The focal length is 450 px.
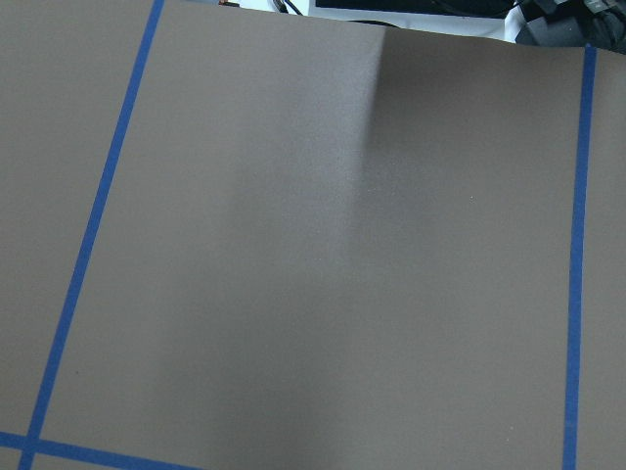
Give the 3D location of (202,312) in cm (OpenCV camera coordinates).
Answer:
(-8.9, 6.4, 36.4)

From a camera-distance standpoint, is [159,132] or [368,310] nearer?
[368,310]

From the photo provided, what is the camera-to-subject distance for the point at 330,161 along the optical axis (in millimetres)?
393

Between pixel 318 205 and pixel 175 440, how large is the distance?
215 mm

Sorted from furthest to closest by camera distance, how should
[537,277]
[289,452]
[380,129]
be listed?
[380,129]
[537,277]
[289,452]

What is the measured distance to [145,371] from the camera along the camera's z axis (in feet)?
1.16

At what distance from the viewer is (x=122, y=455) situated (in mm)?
340

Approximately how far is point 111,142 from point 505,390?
0.39 meters

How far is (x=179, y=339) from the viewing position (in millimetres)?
359

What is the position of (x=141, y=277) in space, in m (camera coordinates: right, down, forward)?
(-0.141, 0.036, 0.371)

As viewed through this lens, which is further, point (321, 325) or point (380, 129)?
point (380, 129)

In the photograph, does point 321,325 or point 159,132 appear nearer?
point 321,325

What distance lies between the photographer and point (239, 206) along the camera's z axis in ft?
1.26

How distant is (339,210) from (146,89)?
208 mm

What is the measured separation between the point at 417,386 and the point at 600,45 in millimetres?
352

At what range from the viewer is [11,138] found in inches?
15.70

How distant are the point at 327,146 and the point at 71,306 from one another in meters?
0.25

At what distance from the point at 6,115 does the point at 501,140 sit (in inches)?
17.39

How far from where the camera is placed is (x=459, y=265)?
0.37 m

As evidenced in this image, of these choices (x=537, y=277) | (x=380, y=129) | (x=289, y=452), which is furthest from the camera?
(x=380, y=129)

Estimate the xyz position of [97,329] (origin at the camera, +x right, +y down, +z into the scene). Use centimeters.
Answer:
(-17.3, 7.7, 36.1)

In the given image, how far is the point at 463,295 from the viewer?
366 millimetres

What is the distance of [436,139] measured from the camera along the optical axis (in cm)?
39.6
